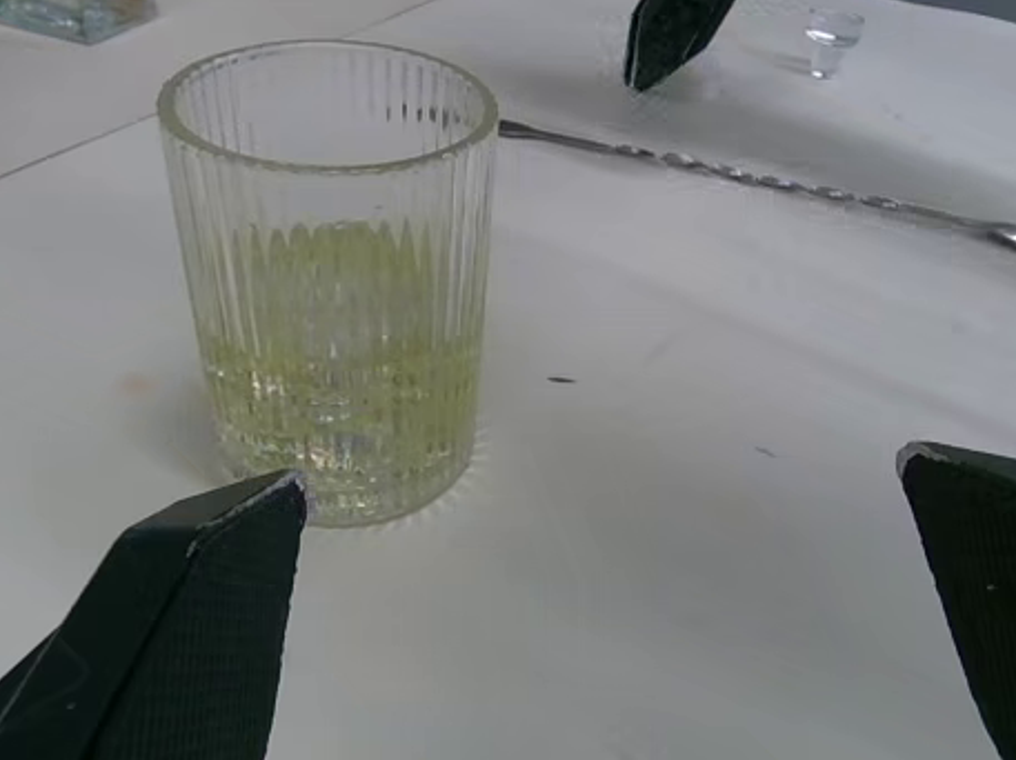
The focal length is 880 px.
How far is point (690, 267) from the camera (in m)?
0.318
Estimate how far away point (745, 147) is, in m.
0.397
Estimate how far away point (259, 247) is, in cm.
17.2
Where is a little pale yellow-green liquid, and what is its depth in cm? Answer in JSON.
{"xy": [339, 330], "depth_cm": 18.6}
